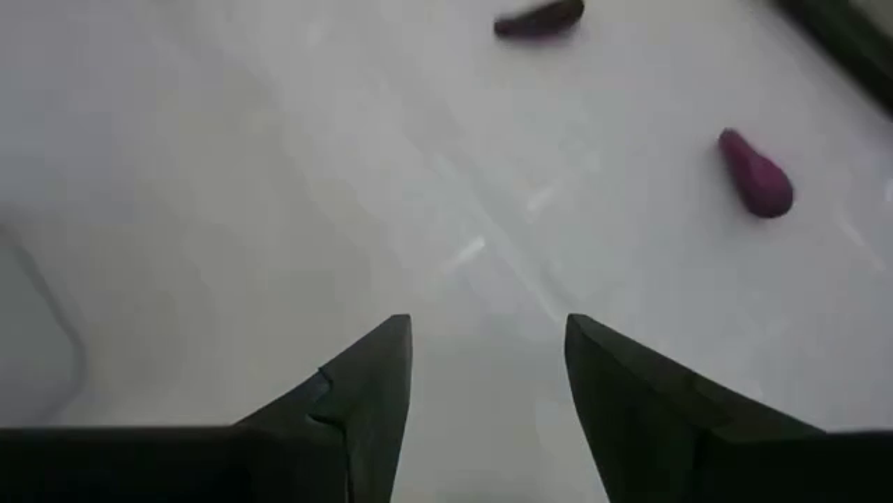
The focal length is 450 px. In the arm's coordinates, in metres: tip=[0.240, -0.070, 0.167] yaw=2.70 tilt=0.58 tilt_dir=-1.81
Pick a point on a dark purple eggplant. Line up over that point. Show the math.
Dark purple eggplant: pixel (761, 180)
Spot straight below the gripper: (503, 344)
Error right in the image ≈ 0.153 m
Error up in the image ≈ 0.095 m
Image right, in the arm's axes = (cos(yaw), sin(yaw)) = (cos(2.70), sin(2.70)) = (-0.904, 0.427)
Image up, in the arm's axes = (-sin(yaw), cos(yaw)) = (-0.427, -0.904)
Move = error right × image right + error up × image up = 0.153 × (-0.904, 0.427) + 0.095 × (-0.427, -0.904) = (-0.179, -0.021) m
New position = tip + move = (0.240, -0.070) + (-0.179, -0.021) = (0.061, -0.091) m
Distance to move = √((-0.179)² + (-0.021)²) = 0.180 m
Lined up before moving (within 0.02 m)? 0.180 ≥ 0.02, so no
